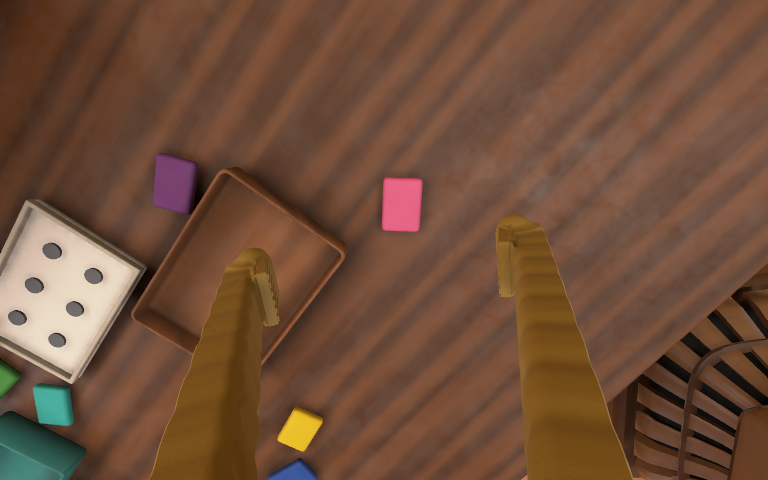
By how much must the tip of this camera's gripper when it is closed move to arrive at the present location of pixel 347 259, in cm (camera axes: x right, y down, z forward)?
(-4.5, 1.1, 20.0)

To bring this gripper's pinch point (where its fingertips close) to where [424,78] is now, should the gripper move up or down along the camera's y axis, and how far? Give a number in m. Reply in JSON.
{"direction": "up", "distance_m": 0.183}

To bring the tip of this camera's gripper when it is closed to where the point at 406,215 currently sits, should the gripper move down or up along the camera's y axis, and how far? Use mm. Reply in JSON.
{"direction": "up", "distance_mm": 41}

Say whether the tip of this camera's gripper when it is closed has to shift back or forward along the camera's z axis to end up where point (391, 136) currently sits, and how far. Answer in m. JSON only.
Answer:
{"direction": "forward", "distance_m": 0.159}

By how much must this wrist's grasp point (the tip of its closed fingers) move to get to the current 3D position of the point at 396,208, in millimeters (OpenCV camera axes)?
(14, -49, 170)

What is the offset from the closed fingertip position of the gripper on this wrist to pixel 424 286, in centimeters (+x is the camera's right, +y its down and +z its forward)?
(5.0, 4.5, 21.0)

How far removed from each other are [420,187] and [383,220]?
0.183 ft

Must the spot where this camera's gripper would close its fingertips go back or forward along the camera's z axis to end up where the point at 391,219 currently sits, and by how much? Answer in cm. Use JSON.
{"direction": "forward", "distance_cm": 17.4}

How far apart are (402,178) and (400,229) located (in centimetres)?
5.8

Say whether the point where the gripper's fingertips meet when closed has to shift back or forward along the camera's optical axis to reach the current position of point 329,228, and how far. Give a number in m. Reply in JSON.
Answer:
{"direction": "forward", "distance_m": 0.189}

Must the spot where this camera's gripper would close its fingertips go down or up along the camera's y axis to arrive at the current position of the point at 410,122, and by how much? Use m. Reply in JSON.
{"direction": "up", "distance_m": 0.141}

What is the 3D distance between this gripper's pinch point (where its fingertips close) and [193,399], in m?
0.146

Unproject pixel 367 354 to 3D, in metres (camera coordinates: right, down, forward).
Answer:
(-0.022, 0.151, 0.471)

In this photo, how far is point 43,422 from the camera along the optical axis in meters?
0.490

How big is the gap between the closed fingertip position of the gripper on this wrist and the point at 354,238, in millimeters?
196

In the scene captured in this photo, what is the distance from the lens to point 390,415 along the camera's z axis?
1.638ft

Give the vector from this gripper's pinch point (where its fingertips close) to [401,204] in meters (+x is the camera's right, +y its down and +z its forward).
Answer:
(0.019, -0.053, 0.169)

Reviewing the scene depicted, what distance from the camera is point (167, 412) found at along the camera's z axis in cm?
49.9

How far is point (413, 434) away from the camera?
509mm

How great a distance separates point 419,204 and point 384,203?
0.039m
